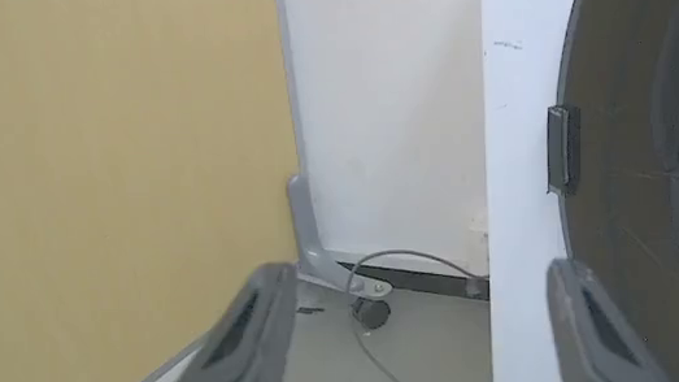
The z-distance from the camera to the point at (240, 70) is 107.4cm.
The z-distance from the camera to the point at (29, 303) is 80.0cm.
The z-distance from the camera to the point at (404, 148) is 114.8cm.
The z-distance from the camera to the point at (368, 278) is 121.3cm.
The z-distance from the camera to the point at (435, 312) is 115.7cm.
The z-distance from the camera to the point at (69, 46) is 81.8cm.
